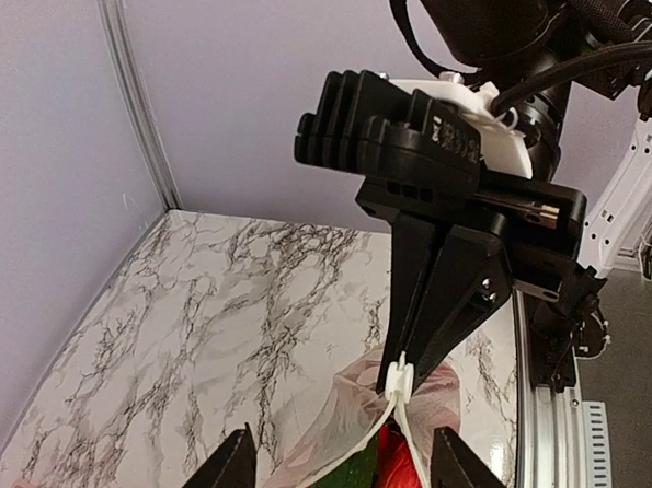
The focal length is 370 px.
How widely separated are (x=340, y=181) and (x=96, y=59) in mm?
513

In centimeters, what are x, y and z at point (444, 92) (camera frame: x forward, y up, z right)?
(8.9, 4.1, 3.1)

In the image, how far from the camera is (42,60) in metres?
0.421

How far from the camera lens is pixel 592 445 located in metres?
0.333

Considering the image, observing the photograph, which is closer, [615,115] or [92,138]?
[615,115]

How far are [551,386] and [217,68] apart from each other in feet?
2.344

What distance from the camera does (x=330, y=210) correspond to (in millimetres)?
710

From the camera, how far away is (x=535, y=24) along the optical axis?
121mm

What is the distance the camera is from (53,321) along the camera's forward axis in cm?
51.3

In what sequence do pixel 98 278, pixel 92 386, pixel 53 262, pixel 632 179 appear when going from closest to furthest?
pixel 632 179, pixel 92 386, pixel 53 262, pixel 98 278

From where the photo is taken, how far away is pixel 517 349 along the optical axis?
0.458 meters

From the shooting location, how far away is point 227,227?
0.713 metres

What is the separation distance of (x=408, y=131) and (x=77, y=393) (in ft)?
1.976

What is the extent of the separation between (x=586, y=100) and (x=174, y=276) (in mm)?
743

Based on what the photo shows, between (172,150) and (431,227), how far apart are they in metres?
0.709

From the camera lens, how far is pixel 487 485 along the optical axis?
58 mm

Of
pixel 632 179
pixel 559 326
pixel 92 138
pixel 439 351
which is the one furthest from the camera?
pixel 92 138

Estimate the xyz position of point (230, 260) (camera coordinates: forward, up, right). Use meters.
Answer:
(0.638, -0.029, -0.168)

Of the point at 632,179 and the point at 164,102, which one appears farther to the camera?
the point at 164,102

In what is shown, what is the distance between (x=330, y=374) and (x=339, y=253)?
0.230 meters

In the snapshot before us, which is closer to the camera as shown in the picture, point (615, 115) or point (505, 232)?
point (505, 232)

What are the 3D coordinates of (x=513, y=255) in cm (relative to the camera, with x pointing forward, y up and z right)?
(14.4, -0.5, 8.0)

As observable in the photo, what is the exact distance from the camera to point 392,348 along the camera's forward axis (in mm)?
144
